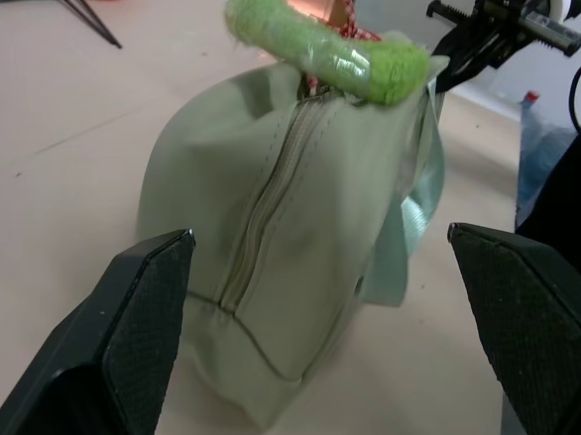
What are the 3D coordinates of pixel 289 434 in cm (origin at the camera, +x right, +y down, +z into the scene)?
(-0.1, 11.5, 20.3)

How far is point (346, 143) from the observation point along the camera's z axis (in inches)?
5.20

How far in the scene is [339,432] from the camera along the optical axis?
0.693ft

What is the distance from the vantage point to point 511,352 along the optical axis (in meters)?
0.076

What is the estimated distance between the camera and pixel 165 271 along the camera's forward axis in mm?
82

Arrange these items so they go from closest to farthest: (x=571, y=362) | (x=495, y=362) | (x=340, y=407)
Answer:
(x=571, y=362), (x=495, y=362), (x=340, y=407)

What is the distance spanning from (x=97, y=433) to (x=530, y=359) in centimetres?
7.6

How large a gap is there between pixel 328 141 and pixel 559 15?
277 mm

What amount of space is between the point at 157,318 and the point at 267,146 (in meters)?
0.076

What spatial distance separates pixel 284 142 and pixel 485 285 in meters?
0.078

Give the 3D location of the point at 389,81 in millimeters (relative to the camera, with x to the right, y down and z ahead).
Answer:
(37, -51, 144)

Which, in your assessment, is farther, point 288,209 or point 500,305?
point 288,209

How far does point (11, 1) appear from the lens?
47.0cm

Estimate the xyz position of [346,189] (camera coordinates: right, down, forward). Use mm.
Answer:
(19, -9, 128)

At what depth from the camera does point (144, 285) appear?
0.237 feet

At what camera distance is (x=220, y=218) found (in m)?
0.146

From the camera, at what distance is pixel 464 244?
9.6 cm

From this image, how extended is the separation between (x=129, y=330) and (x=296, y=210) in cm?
7.9

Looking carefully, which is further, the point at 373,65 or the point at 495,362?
the point at 373,65

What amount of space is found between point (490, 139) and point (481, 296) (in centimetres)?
55.0

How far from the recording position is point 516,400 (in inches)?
2.94

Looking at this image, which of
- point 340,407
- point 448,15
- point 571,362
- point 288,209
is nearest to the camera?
point 571,362

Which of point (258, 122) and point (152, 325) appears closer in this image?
point (152, 325)
